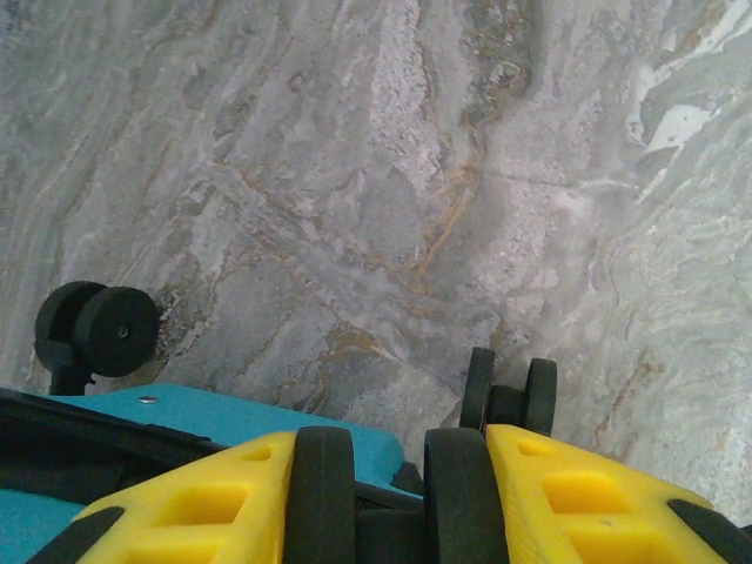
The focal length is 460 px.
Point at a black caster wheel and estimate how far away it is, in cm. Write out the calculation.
Location: (92, 328)
Opposite edges: (96, 283), (96, 373)
Span in the image = 373 − 283 = 90 px
Actual span ≈ 5.7 cm
Depth = focal length × actual span / span in the image = 460 × 5.7 / 90 = 29.1 cm
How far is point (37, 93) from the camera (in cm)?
36.5
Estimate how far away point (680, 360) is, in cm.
24.2
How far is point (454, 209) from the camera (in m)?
0.278
